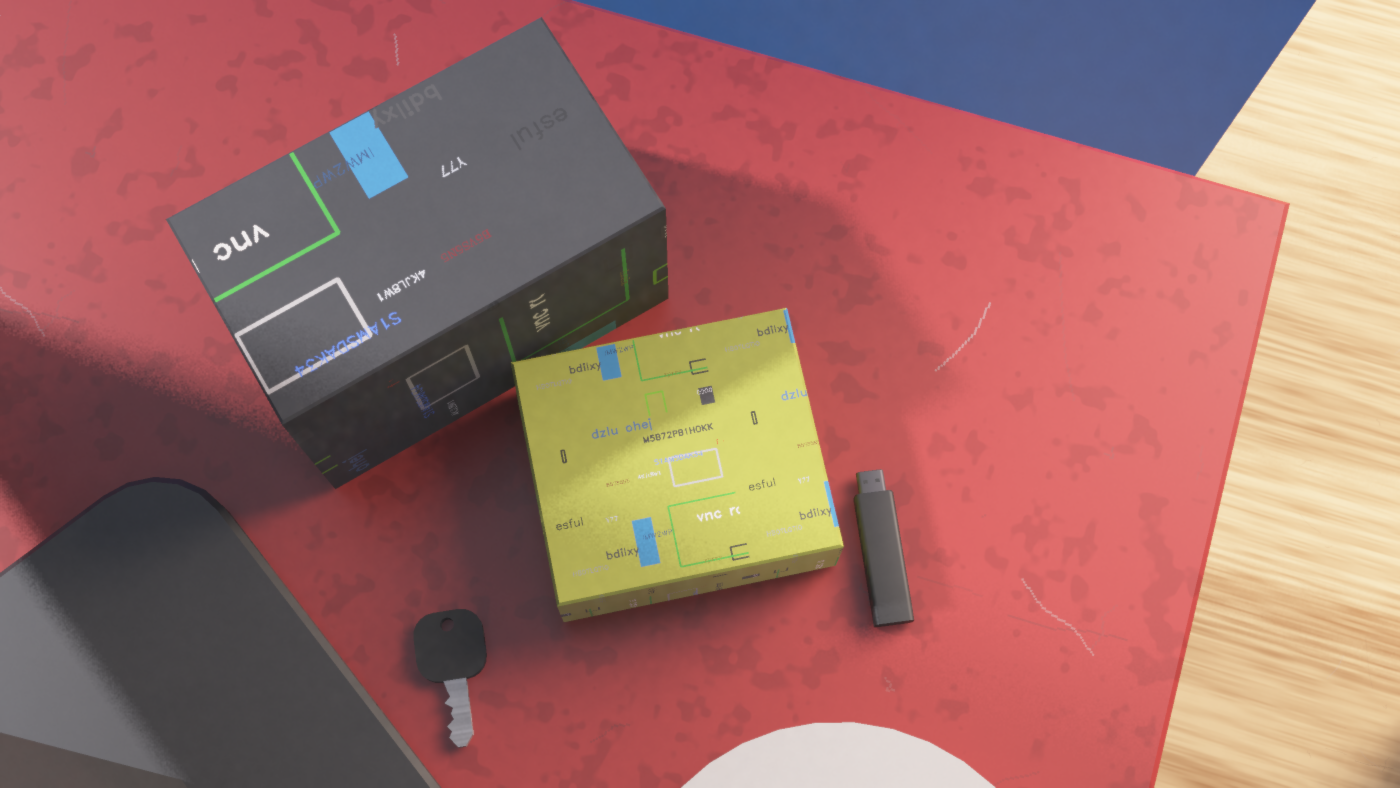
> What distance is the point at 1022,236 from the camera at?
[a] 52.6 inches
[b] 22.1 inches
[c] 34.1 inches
b
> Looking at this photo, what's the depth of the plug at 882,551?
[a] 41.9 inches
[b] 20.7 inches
b
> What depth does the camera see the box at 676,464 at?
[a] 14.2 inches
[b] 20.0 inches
b
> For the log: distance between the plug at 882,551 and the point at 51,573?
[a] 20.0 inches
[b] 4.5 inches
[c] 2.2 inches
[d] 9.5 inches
d
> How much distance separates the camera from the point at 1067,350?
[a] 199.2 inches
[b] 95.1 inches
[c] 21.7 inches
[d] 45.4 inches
c
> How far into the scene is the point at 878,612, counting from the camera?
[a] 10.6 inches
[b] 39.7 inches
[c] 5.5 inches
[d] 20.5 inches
d
